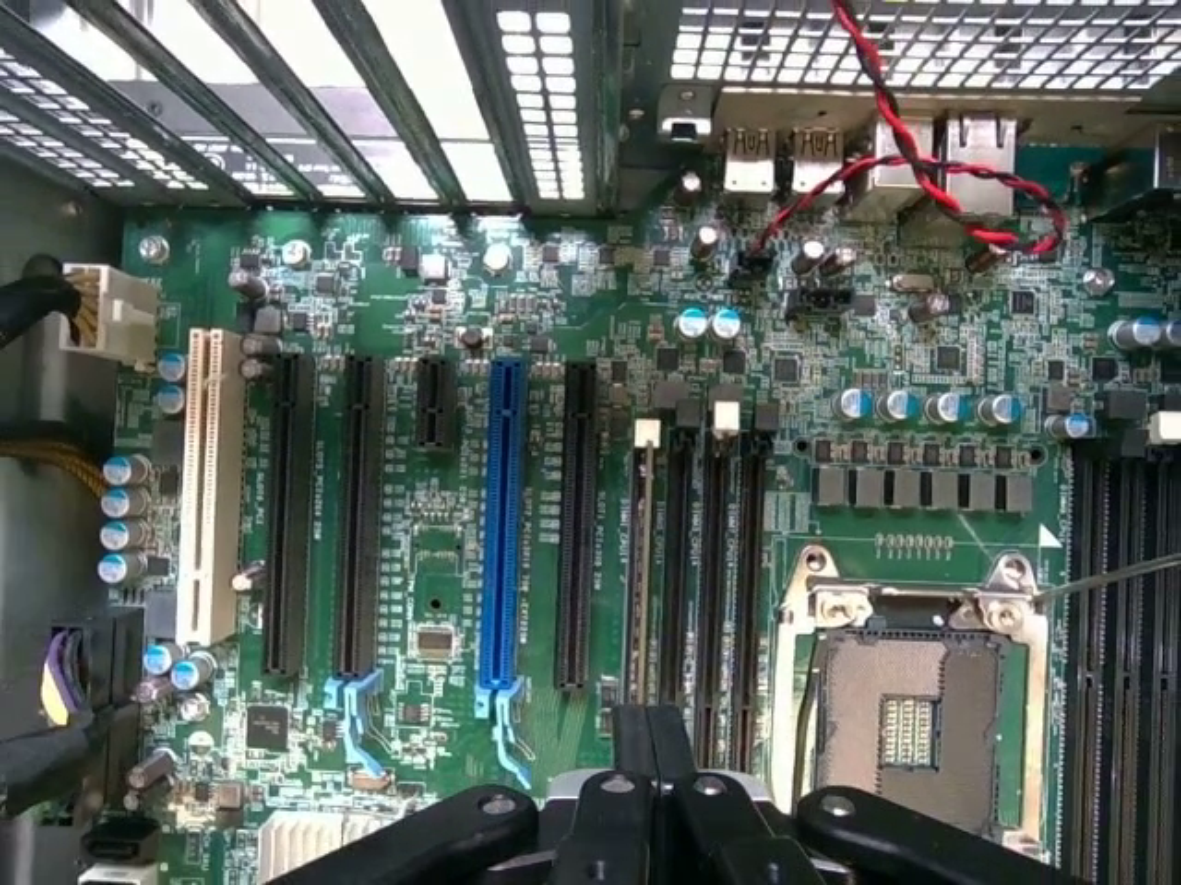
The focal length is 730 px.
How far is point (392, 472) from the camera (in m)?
0.21
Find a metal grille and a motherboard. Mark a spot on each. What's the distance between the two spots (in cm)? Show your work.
Metal grille: at (1089, 47), depth ≈ 15.1 cm
Motherboard: at (477, 483), depth ≈ 20.9 cm
Difference across the image ≈ 16.7 cm
Depth difference = 20.9 - 15.1 = 5.8 cm
Distance = √(difference across the image² + depth difference²) = √(16.7² + 5.8²) = 17.7 cm
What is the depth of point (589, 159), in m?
0.17
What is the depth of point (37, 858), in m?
0.20
